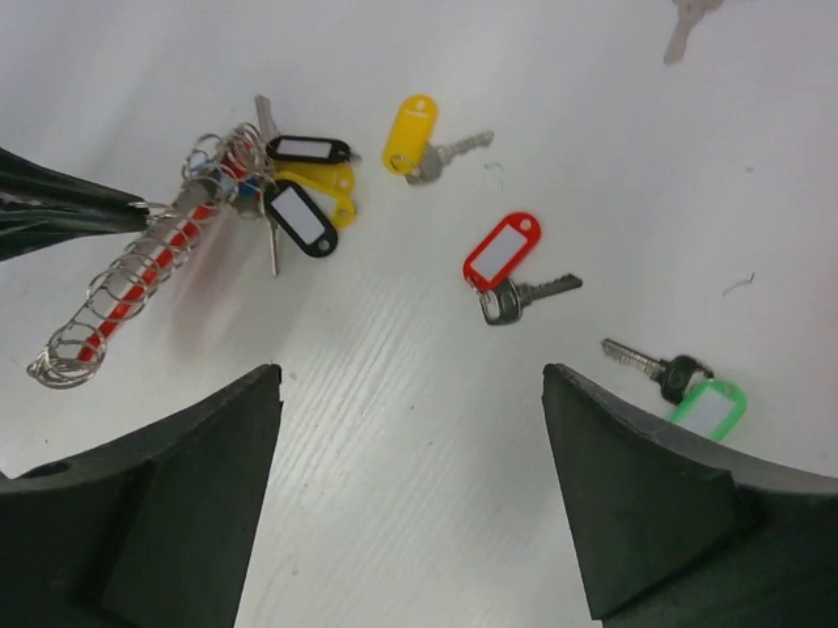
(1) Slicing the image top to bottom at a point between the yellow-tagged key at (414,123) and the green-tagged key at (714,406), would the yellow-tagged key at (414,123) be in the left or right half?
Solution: left
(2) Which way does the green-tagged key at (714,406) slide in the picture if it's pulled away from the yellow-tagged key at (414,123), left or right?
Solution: right
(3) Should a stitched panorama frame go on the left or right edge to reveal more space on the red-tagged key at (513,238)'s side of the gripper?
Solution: right
